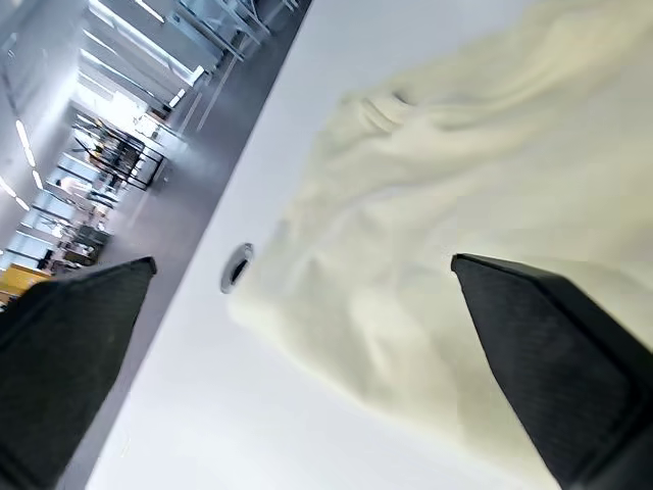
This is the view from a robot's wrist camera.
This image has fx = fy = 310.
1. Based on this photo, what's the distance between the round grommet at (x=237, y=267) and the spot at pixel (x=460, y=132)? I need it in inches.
11.4 inches
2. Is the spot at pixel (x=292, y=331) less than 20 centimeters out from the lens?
no
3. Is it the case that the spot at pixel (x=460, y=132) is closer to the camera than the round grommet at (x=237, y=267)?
yes
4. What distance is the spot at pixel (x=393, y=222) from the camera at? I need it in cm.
21.9 centimeters
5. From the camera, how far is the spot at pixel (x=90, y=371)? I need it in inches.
2.7 inches
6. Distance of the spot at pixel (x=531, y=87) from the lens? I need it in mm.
183 millimeters
